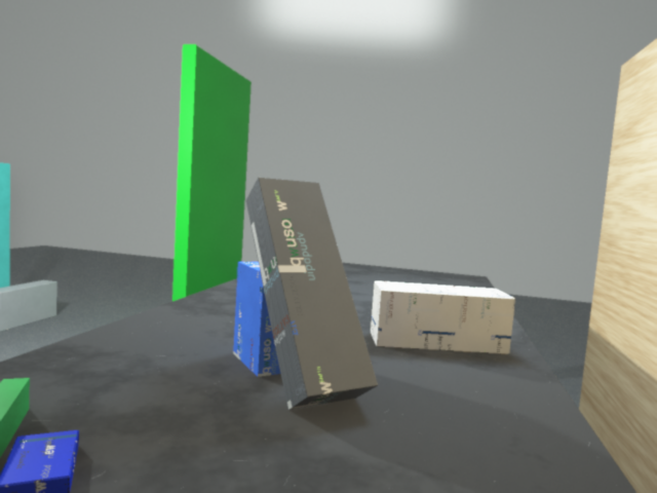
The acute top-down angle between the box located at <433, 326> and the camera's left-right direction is 2 deg.
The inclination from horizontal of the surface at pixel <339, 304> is 53 deg.
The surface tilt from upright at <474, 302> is 0 deg.
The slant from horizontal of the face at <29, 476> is 1 deg.
